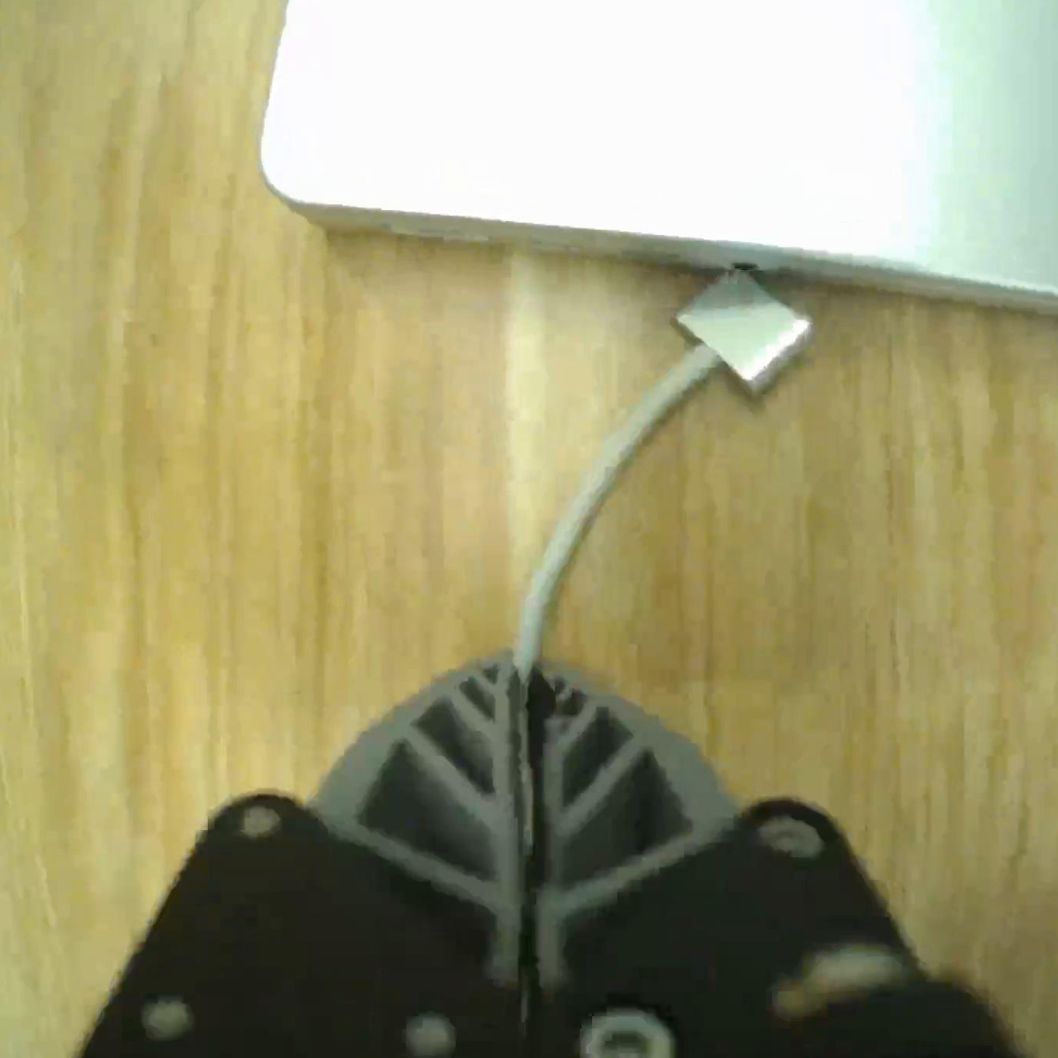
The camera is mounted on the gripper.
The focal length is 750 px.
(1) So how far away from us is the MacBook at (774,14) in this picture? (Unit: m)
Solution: I'd estimate 0.100 meters.
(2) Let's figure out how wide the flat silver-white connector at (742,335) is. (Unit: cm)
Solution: The flat silver-white connector at (742,335): about 1.6 centimeters.
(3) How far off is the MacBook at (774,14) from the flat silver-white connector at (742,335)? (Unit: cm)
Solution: 4.6 centimeters
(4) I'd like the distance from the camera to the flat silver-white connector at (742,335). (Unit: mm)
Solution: Looks like 110 millimeters.
